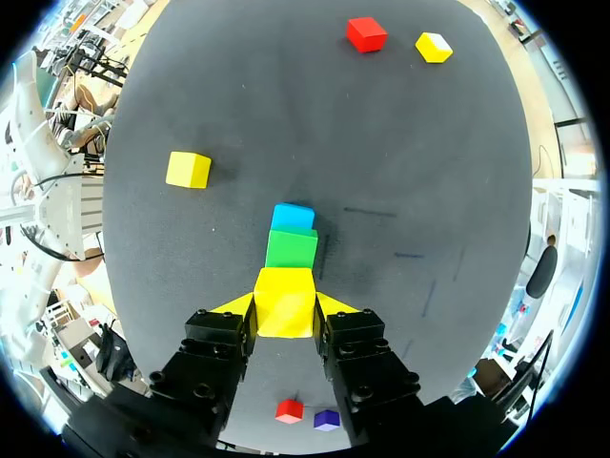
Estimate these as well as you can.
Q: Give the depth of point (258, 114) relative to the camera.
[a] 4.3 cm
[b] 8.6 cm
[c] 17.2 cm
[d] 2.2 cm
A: [c] 17.2 cm
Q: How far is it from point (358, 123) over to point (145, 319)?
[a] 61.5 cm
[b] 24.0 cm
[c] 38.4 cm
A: [c] 38.4 cm
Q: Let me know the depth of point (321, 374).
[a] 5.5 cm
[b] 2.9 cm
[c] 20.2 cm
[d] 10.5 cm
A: [c] 20.2 cm
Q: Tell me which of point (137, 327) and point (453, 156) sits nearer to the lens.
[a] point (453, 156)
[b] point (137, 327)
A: [a] point (453, 156)
